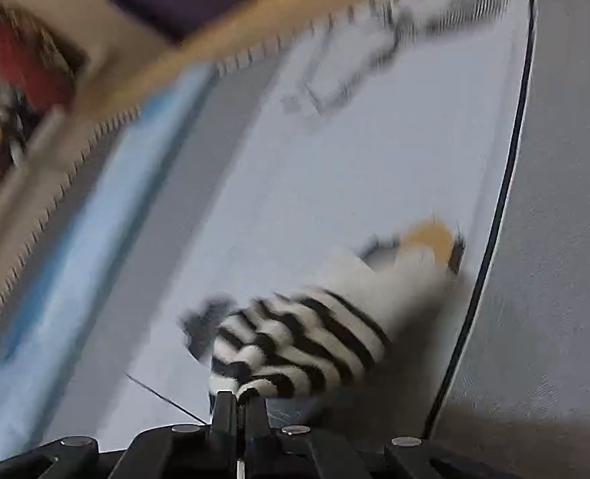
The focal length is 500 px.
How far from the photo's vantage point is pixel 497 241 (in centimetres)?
25.6

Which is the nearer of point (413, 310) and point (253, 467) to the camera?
point (253, 467)

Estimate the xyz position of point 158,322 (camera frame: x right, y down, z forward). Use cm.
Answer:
(-13.3, 8.0, 47.2)

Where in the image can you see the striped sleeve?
[294, 347]

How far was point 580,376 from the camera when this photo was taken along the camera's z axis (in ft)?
0.61

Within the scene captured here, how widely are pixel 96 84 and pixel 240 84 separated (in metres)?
0.71

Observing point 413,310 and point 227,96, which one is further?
point 227,96

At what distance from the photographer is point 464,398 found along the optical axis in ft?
0.73

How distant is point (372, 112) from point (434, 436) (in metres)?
0.27

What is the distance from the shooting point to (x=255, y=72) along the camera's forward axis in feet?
2.10

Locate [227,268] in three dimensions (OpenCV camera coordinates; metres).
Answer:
(-0.059, 0.025, 0.435)

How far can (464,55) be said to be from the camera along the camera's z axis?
1.172ft

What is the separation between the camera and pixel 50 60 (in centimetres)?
109.2

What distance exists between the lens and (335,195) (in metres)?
0.38

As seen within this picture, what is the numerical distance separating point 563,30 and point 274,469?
0.34 m

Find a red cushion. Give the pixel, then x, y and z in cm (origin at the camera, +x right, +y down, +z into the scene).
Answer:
[19, 53], at (-66.2, -48.0, 104.7)

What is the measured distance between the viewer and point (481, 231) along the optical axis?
26.7 centimetres

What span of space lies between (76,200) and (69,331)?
1.600ft

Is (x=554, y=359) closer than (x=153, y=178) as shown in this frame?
Yes
